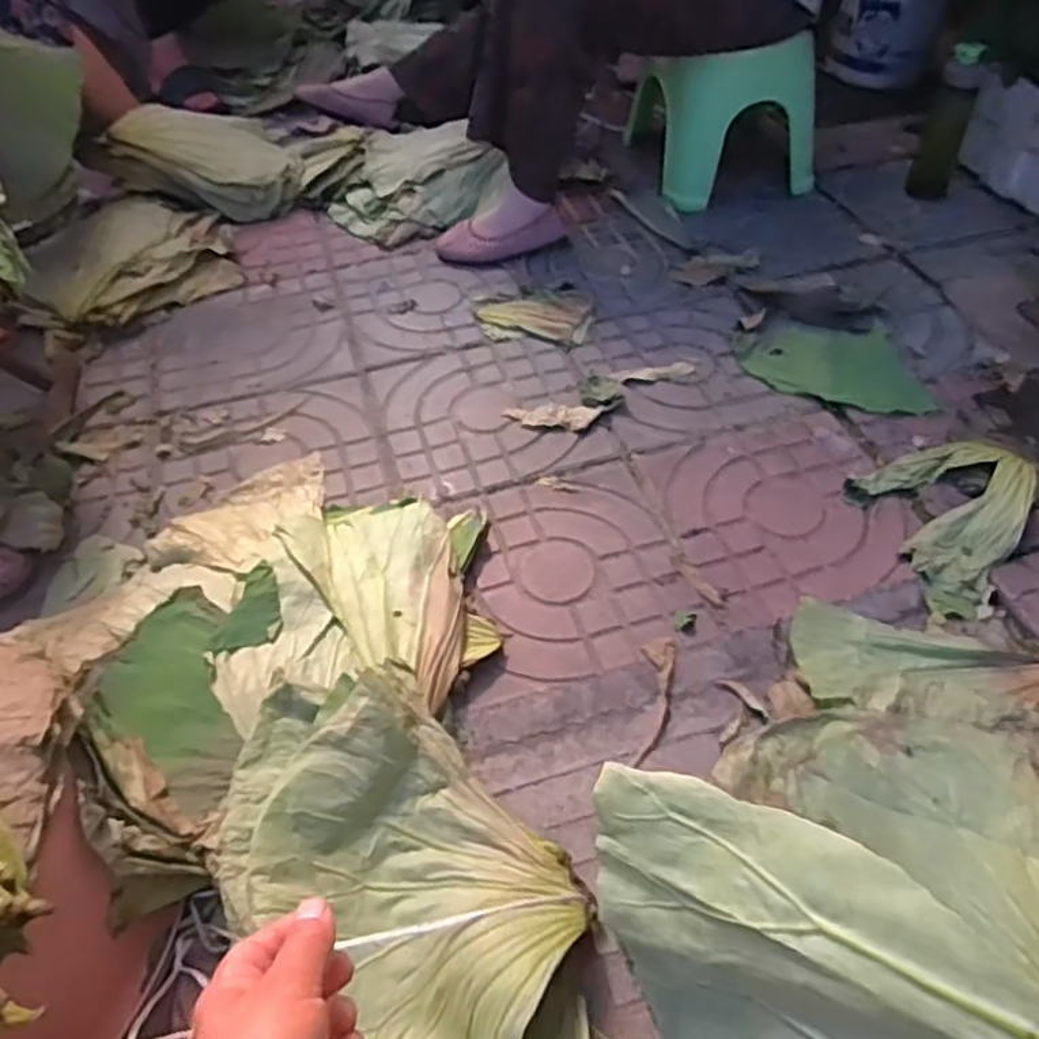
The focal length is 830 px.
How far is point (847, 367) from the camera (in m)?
1.21
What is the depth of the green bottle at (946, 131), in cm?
144.1
